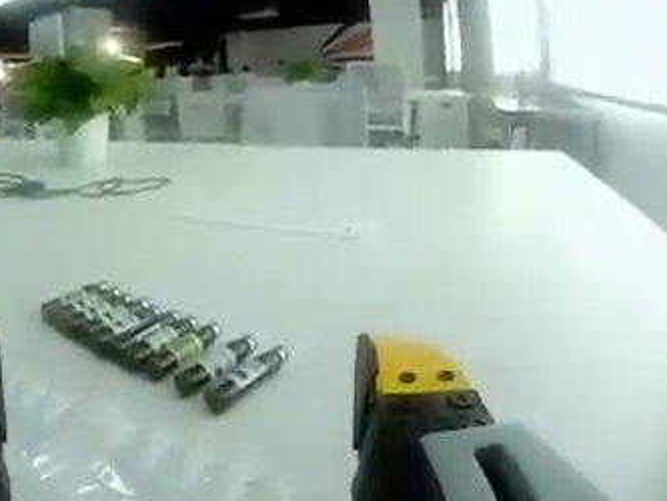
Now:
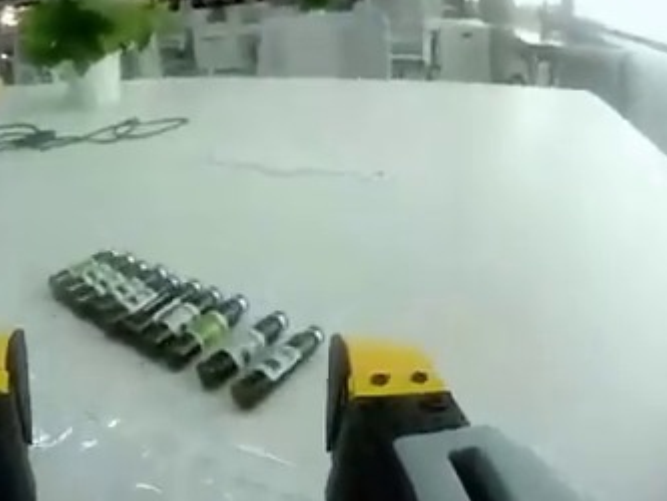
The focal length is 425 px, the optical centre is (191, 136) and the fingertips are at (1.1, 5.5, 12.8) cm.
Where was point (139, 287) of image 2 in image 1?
[123, 314]
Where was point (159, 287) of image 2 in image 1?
[142, 315]
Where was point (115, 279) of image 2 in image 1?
[102, 307]
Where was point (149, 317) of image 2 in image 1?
[132, 337]
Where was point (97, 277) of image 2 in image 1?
[85, 305]
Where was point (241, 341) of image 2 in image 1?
[214, 358]
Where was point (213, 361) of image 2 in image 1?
[189, 373]
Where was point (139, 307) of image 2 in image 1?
[123, 329]
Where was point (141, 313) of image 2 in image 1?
[125, 334]
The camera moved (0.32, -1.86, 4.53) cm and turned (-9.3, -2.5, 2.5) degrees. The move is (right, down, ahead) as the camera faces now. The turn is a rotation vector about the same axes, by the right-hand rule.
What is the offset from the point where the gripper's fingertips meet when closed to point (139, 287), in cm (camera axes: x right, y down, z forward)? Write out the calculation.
In image 1: (123, 314)
Lens distortion: too large to triangulate
Depth ≈ 29.9 cm
Right of the camera ≈ -3.9 cm
Down from the camera ≈ 11.2 cm
From the fingertips = (right, down, depth) - fingertips = (-3.9, 11.2, 29.9) - (1.1, 5.5, 12.8) = (-5.0, 5.7, 17.1) cm
Would closing now pinch that exact spot? no
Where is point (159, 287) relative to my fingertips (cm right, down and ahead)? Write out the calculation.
In image 1: (142, 315)
Lens distortion: too large to triangulate
Depth ≈ 29.7 cm
Right of the camera ≈ -2.4 cm
Down from the camera ≈ 11.0 cm
From the fingertips = (right, down, depth) - fingertips = (-2.4, 11.0, 29.7) - (1.1, 5.5, 12.8) = (-3.5, 5.5, 16.9) cm
Would closing now pinch that exact spot? no
